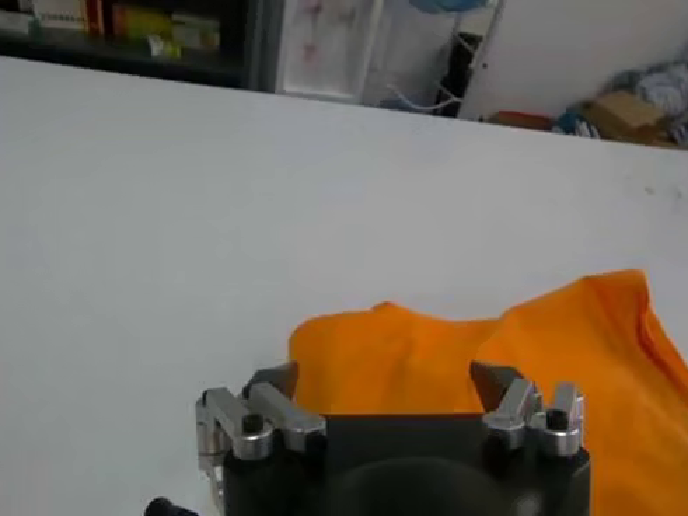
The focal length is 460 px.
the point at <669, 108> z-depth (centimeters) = 214
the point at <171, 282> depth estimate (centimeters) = 30
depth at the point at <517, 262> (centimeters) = 40
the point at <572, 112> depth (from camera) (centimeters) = 213
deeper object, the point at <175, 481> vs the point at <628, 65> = point at <628, 65>
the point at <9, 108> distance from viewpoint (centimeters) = 41
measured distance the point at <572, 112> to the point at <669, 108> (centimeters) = 49
